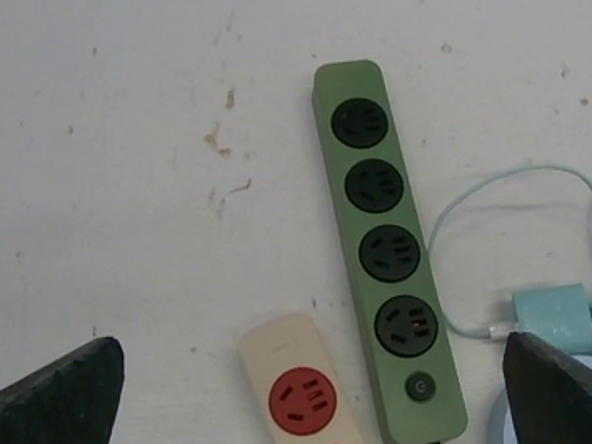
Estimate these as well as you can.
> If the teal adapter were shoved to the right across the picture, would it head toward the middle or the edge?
the edge
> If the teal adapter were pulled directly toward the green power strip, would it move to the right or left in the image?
left
